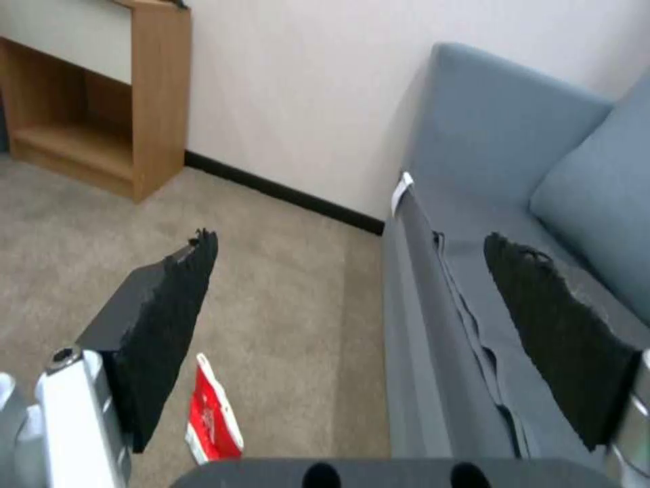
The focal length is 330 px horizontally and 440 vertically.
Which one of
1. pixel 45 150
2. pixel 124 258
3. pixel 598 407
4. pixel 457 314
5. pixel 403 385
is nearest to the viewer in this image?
pixel 598 407

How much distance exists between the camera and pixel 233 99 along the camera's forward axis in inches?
47.64

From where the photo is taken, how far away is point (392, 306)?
78.6 centimetres

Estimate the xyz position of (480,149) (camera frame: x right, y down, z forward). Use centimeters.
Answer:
(47.7, -22.3, 102.0)

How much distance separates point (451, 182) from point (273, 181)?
25.85 inches

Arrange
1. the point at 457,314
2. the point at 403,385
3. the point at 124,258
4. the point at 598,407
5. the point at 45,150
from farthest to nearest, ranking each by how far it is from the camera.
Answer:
the point at 45,150, the point at 124,258, the point at 403,385, the point at 457,314, the point at 598,407

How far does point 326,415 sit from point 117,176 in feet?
2.721

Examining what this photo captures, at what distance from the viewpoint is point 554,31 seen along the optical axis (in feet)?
3.414

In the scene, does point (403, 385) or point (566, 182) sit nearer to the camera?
point (403, 385)

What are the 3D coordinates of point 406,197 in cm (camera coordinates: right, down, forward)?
(20.6, -9.2, 84.8)

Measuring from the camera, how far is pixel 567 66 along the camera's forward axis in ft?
3.497

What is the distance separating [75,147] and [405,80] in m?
1.085

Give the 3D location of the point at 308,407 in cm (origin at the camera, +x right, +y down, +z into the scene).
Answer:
(-3.8, 25.3, 68.2)

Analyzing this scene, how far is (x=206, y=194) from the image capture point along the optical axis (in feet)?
3.858

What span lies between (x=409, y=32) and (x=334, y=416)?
36.56 inches

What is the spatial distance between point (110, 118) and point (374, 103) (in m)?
0.994

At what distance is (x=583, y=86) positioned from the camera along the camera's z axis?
107.8 centimetres

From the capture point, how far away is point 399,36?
109.3 centimetres

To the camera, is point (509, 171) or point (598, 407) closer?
point (598, 407)

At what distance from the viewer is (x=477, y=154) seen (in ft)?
3.360

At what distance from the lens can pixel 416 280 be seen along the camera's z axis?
0.647 meters

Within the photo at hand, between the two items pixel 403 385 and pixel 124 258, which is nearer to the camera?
pixel 403 385

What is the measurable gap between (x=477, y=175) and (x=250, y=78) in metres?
0.814
